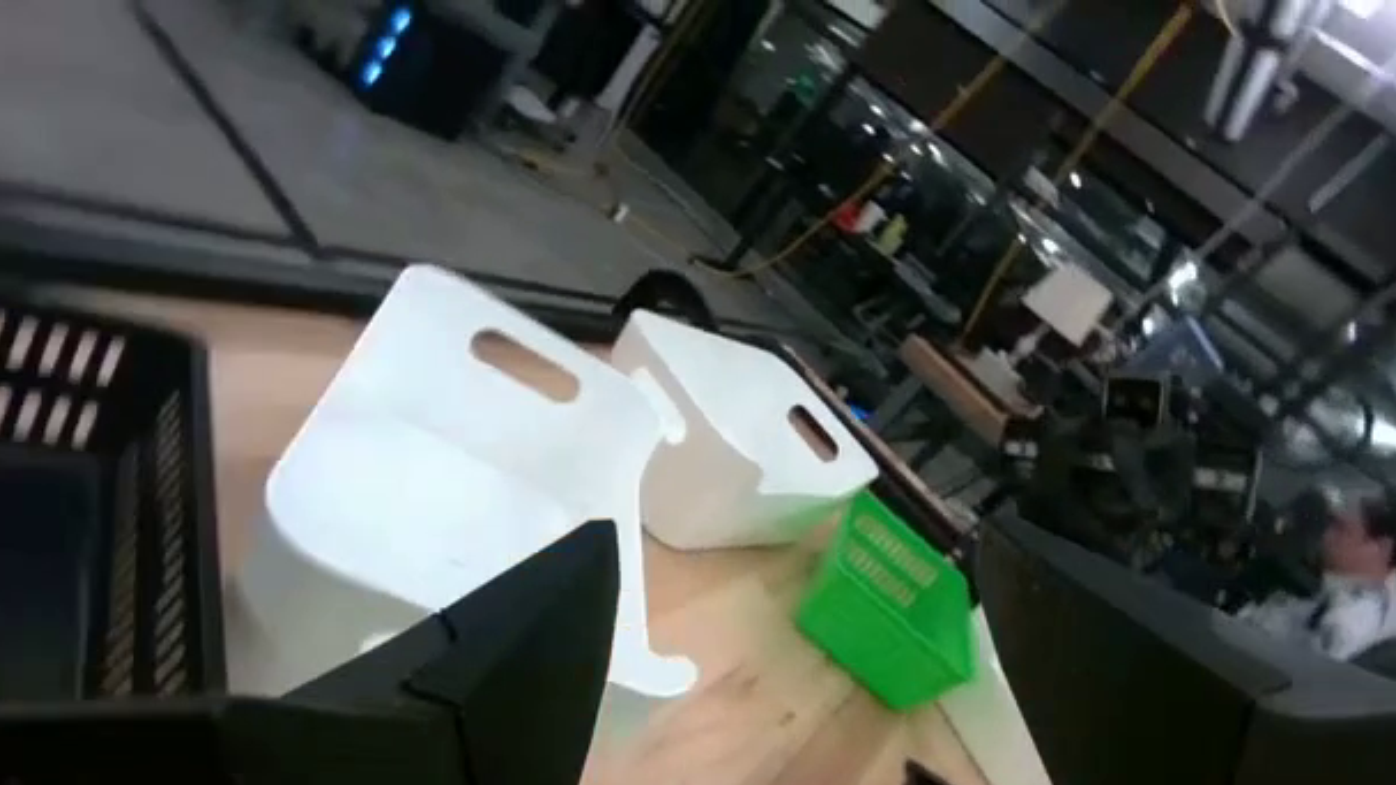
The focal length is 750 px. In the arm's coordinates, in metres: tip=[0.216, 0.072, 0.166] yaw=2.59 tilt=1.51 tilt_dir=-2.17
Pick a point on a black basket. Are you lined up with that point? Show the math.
Black basket: pixel (102, 553)
Where the gripper would land if lowered straight down: below the image
Gap right in the image ≈ -0.109 m
Gap up in the image ≈ 0.097 m
Image right, in the arm's axes = (cos(yaw), sin(yaw)) = (cos(2.59), sin(2.59)) = (-0.852, 0.524)
Image up, in the arm's axes = (-sin(yaw), cos(yaw)) = (-0.524, -0.852)
Move = gap right × image right + gap up × image up = -0.109 × (-0.852, 0.524) + 0.097 × (-0.524, -0.852) = (0.042, -0.140) m
New position = tip + move = (0.216, 0.072) + (0.042, -0.140) = (0.258, -0.068) m
Length of the move = √(0.042² + (-0.140)²) = 0.146 m
Lined up (within 0.02 m)? 0.146 ≥ 0.02, so no
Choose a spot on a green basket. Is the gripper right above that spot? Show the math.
Green basket: pixel (884, 611)
Where the gripper would land if lowered straight down: below the image
Gap right in the image ≈ 0.211 m
Gap up in the image ≈ 0.272 m
Image right, in the arm's axes = (cos(yaw), sin(yaw)) = (cos(2.59), sin(2.59)) = (-0.852, 0.524)
Image up, in the arm's axes = (-sin(yaw), cos(yaw)) = (-0.524, -0.852)
Move = gap right × image right + gap up × image up = 0.211 × (-0.852, 0.524) + 0.272 × (-0.524, -0.852) = (-0.322, -0.121) m
New position = tip + move = (0.216, 0.072) + (-0.322, -0.121) = (-0.106, -0.049) m
Length of the move = √((-0.322)² + (-0.121)²) = 0.344 m
Lined up (within 0.02 m)? 0.344 ≥ 0.02, so no
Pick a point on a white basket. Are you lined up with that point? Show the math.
White basket: pixel (739, 486)
Where the gripper would land if lowered straight down: below the image
Gap right in the image ≈ 0.094 m
Gap up in the image ≈ 0.288 m
Image right, in the arm's axes = (cos(yaw), sin(yaw)) = (cos(2.59), sin(2.59)) = (-0.852, 0.524)
Image up, in the arm's axes = (-sin(yaw), cos(yaw)) = (-0.524, -0.852)
Move = gap right × image right + gap up × image up = 0.094 × (-0.852, 0.524) + 0.288 × (-0.524, -0.852) = (-0.231, -0.196) m
New position = tip + move = (0.216, 0.072) + (-0.231, -0.196) = (-0.015, -0.124) m
Length of the move = √((-0.231)² + (-0.196)²) = 0.303 m
Lined up (within 0.02 m)? 0.303 ≥ 0.02, so no
